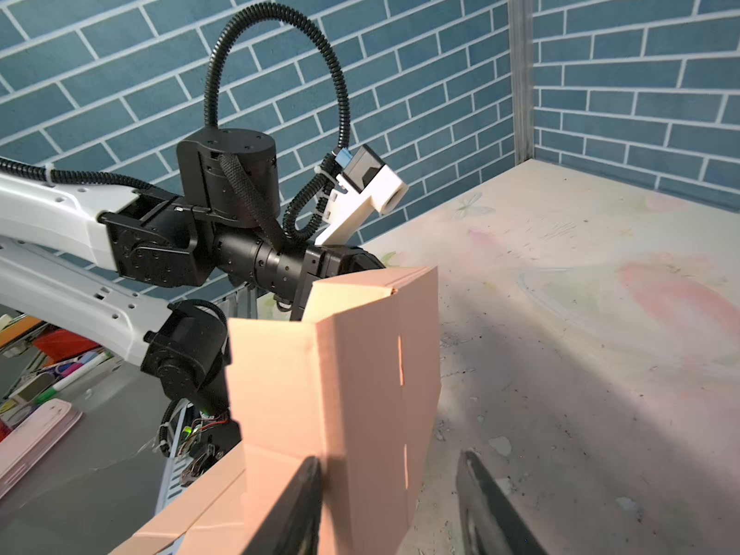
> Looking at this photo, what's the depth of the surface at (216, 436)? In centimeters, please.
41.3 cm.
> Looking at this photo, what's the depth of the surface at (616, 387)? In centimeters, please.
30.5 cm.
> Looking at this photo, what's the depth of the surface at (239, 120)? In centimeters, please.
59.1 cm.
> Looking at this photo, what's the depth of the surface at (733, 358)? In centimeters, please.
28.8 cm.
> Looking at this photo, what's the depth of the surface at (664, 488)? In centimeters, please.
23.6 cm.
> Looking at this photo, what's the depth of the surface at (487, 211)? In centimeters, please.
64.0 cm.
